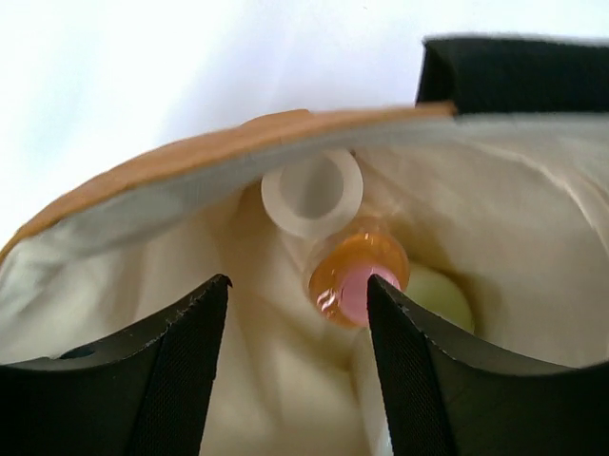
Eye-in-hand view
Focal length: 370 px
Input: is the pink cap near (357, 282) further away than 100 mm from cam
Write 1 for yes and 0 for no.
Output: 1
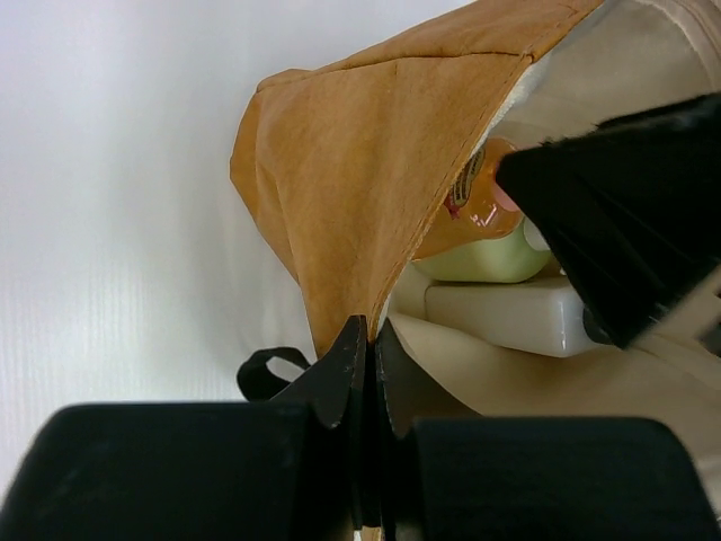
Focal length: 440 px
Input: is point (105, 124) further away than 500 mm from cam
Write 1 for yes and 0 for no.
Output: 0
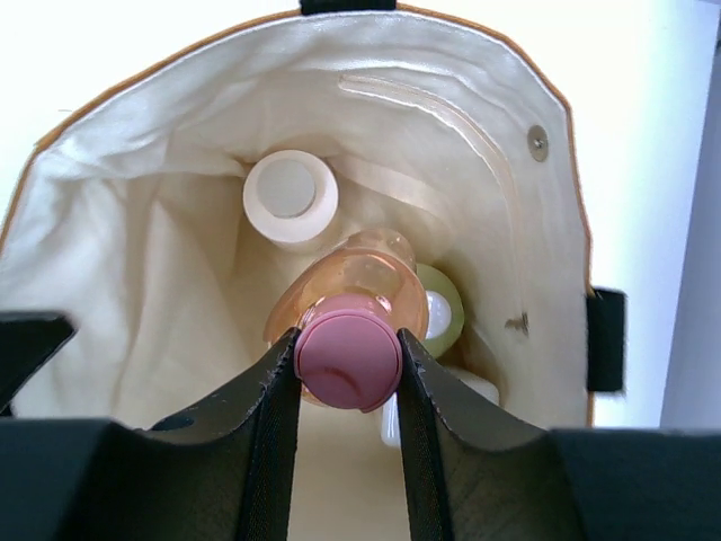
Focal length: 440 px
Input: is the cream round jar near (292, 197) further away than 550 mm from cam
Write 1 for yes and 0 for no.
Output: 0
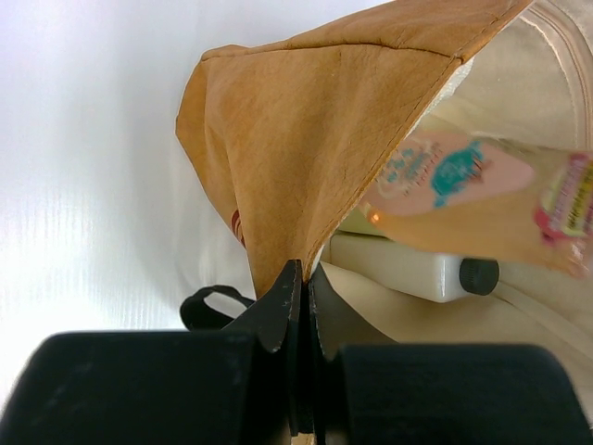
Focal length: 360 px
Input: is point (73, 91) further away than 100 mm from cam
Write 1 for yes and 0 for no.
Output: 1
